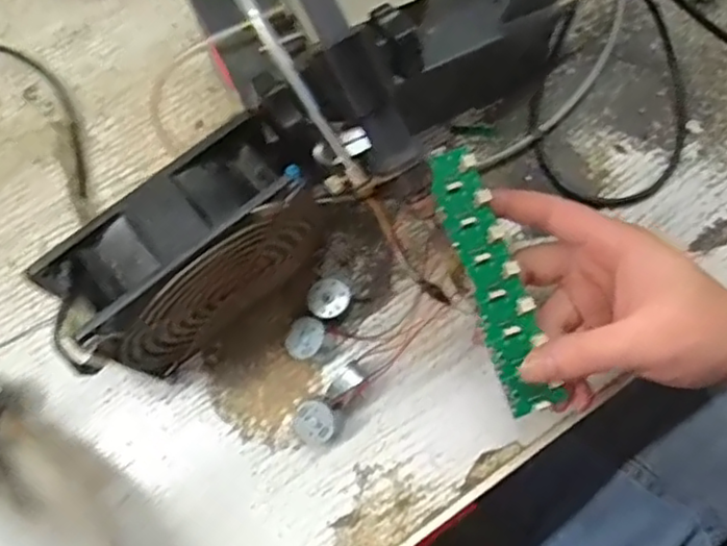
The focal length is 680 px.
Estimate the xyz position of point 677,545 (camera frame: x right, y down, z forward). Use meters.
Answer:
(0.200, 0.174, 0.435)

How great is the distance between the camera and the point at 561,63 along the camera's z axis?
0.439 meters

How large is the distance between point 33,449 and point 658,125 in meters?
0.397

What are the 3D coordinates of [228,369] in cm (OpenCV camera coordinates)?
(-7.6, 5.4, 38.6)

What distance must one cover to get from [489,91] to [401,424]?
21.3cm

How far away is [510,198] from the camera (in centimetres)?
35.0

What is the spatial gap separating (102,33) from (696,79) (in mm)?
381

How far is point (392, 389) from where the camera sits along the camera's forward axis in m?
0.384

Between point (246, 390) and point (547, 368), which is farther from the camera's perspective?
point (246, 390)

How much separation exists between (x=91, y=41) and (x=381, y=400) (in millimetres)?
298

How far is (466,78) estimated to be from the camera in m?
0.429

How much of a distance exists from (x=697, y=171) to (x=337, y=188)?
0.245 meters

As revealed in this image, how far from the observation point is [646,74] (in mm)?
432

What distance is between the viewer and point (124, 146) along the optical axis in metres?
0.426

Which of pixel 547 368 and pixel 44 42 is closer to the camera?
pixel 547 368

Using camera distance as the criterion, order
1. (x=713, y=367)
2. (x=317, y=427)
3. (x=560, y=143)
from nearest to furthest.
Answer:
(x=713, y=367), (x=317, y=427), (x=560, y=143)

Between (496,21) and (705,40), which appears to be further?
(705,40)

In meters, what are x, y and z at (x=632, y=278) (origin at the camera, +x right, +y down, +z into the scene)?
(0.128, 0.003, 0.325)

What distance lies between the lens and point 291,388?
38.2cm

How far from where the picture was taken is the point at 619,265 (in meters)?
0.329

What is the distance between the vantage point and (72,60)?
44.1cm

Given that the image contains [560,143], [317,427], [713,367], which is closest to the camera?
[713,367]

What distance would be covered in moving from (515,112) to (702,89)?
0.118 m
